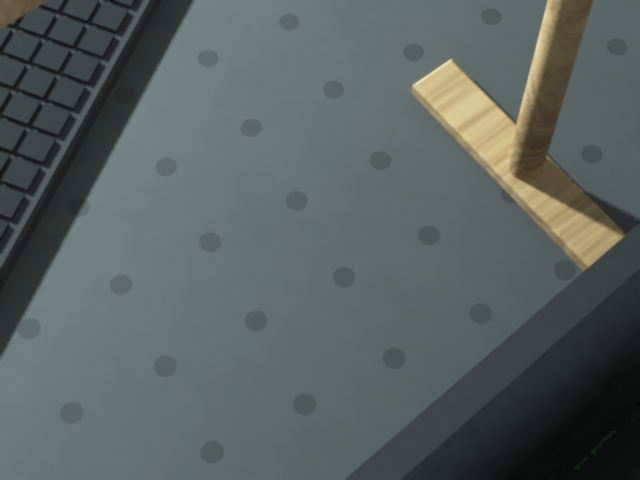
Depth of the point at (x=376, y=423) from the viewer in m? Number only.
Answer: 0.772
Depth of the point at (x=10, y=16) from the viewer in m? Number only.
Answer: 0.404
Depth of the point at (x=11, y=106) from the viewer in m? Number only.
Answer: 0.837
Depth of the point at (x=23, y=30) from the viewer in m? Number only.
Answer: 0.864
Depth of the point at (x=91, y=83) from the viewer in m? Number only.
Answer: 0.848
